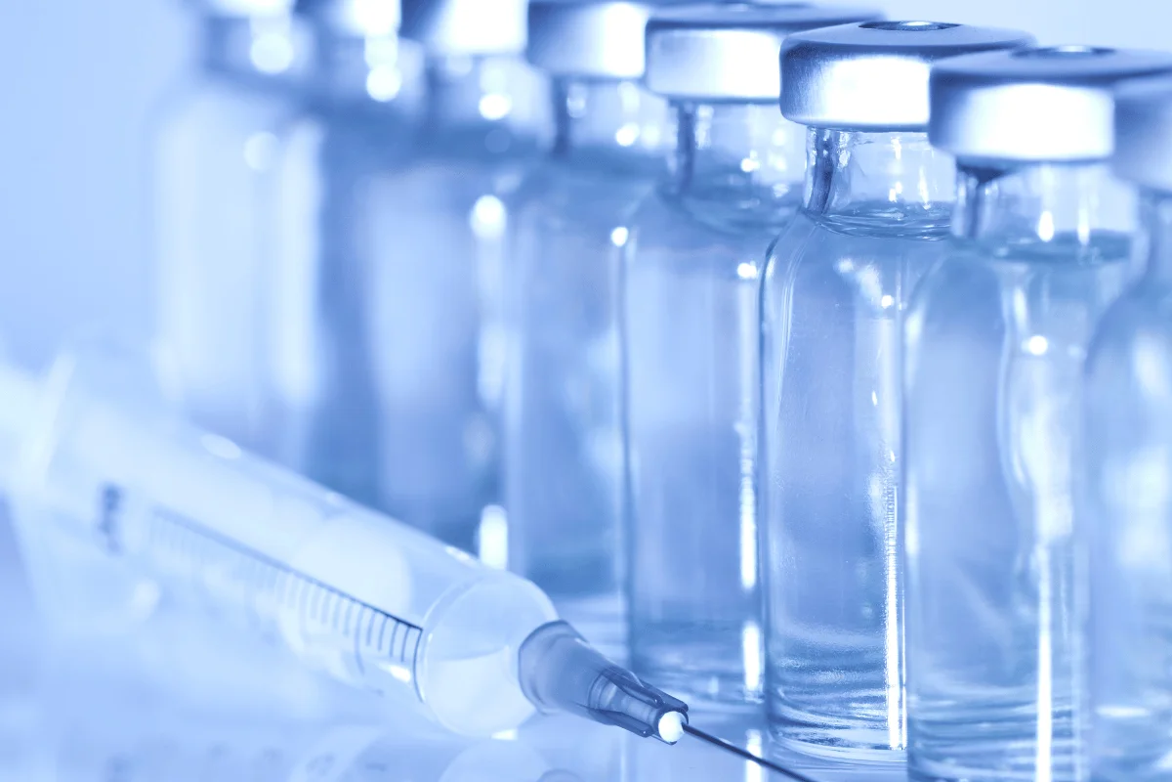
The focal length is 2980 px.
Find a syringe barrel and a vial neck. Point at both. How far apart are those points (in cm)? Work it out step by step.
Syringe barrel: pixel (280, 556), depth ~ 27.6 cm
Vial neck: pixel (1042, 209), depth ~ 22.1 cm
Offset across the image ~ 6.8 cm
Depth offset = 27.6 - 22.1 = 5.5 cm
Distance = sqrt(offset across the image**2 + depth offset**2) = sqrt(6.8**2 + 5.5**2) = 8.7 cm
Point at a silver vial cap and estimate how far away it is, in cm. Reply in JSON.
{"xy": [875, 70], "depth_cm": 22.6}
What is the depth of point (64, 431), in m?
0.305
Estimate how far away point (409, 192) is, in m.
0.303
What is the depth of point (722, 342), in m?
0.255
